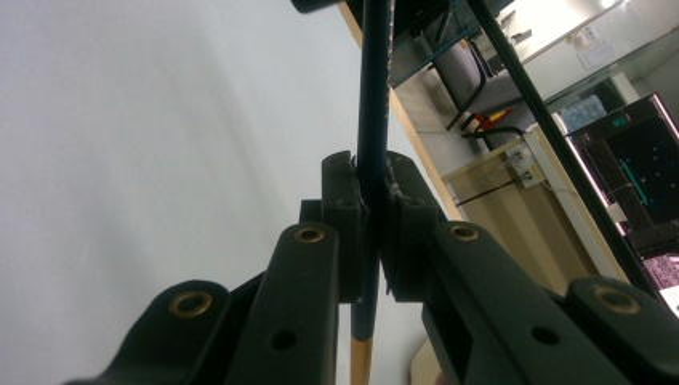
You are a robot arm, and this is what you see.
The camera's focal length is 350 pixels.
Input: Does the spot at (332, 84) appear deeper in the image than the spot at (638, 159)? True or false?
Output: False.
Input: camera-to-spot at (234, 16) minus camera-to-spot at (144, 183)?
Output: Approximately 11.0 cm.
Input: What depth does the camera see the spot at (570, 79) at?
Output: Approximately 399.8 cm.
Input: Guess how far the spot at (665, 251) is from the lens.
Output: Approximately 151.4 cm.
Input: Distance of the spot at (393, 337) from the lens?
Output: Approximately 23.7 cm.
